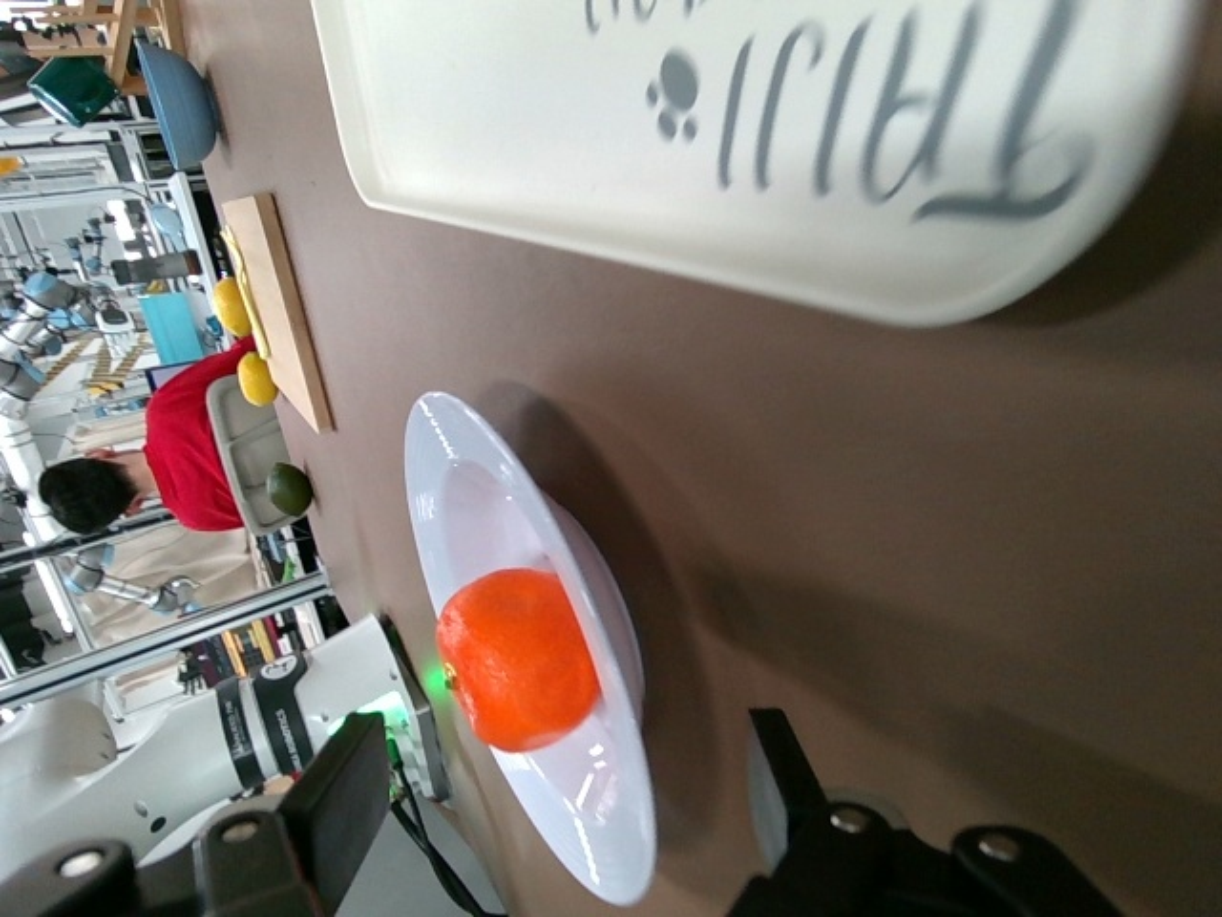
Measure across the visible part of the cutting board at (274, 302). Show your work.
True span ≈ 24.1 cm
Opposite edges: (245, 197), (309, 425)
Span in pixels = √((309 − 245)² + (425 − 197)²) = 237 px
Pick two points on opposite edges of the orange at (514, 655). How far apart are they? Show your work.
True span ≈ 6.7 cm
Opposite edges: (486, 575), (546, 744)
Span in pixels = √((546 − 486)² + (744 − 575)²) = 179 px
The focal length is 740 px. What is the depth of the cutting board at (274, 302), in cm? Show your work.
Depth = focal length × true span ÷ span in pixels = 740 × 24.1 ÷ 237 = 75.2 cm
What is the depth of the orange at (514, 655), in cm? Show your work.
Depth = focal length × true span ÷ span in pixels = 740 × 6.7 ÷ 179 = 27.7 cm
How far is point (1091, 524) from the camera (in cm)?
11.9
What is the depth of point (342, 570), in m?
1.094
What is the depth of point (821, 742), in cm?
19.8
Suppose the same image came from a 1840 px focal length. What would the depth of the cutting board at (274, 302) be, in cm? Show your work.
Depth = focal length × true span ÷ span in pixels = 1840 × 24.1 ÷ 237 = 187.1 cm
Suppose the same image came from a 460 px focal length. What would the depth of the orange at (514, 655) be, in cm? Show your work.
Depth = focal length × true span ÷ span in pixels = 460 × 6.7 ÷ 179 = 17.2 cm
